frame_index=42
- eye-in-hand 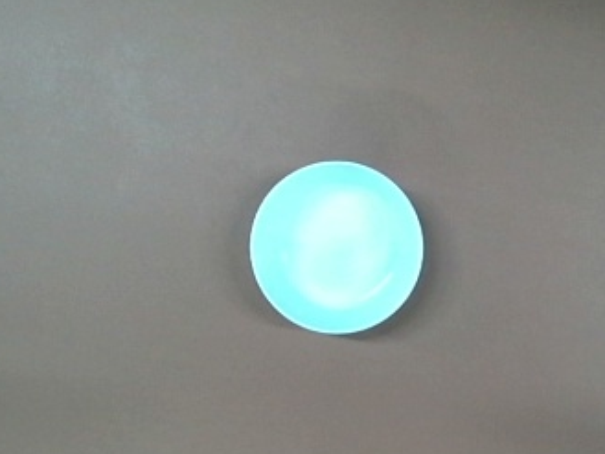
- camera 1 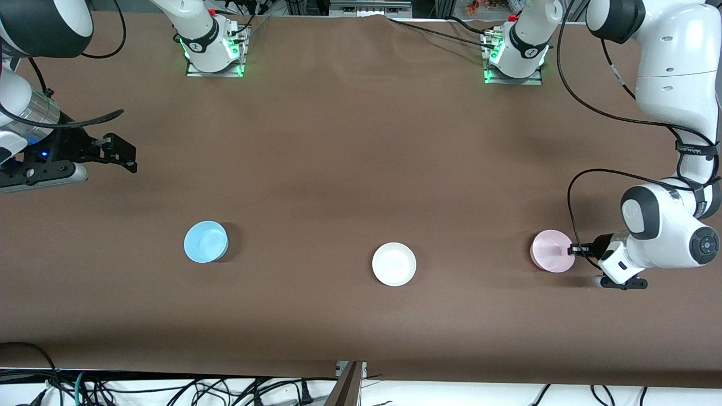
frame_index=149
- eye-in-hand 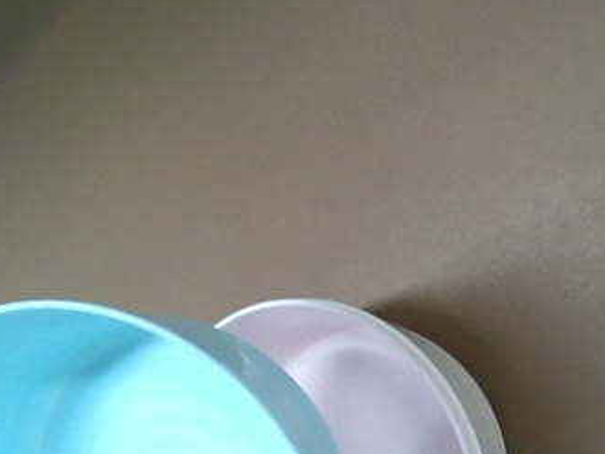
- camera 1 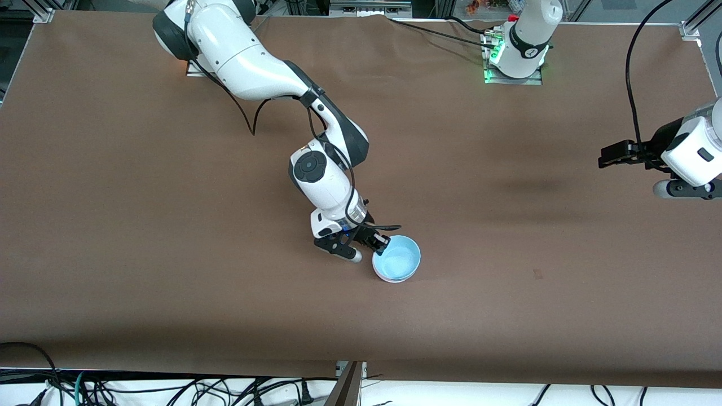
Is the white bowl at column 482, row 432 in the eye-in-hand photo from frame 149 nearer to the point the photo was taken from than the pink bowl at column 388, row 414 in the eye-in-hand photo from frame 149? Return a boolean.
true

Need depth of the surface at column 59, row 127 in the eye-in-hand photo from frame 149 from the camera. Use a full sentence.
The camera sees the surface at column 59, row 127 in the eye-in-hand photo from frame 149 at a depth of 36.8 cm.

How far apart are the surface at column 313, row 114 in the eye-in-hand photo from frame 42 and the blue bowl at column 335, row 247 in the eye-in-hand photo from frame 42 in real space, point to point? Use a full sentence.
The estimated distance from the blue bowl at column 335, row 247 in the eye-in-hand photo from frame 42 to the surface at column 313, row 114 in the eye-in-hand photo from frame 42 is 9.9 cm.

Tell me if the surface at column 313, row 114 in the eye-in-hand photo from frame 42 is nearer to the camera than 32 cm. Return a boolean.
false

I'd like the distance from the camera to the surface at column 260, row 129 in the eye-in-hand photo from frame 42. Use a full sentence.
The z-distance from the camera to the surface at column 260, row 129 in the eye-in-hand photo from frame 42 is 54.6 cm.

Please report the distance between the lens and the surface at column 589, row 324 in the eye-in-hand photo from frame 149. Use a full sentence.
The estimated depth of the surface at column 589, row 324 in the eye-in-hand photo from frame 149 from the camera is 20.9 cm.

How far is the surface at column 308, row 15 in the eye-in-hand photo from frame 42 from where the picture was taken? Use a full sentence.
The estimated depth of the surface at column 308, row 15 in the eye-in-hand photo from frame 42 from the camera is 54.3 cm.

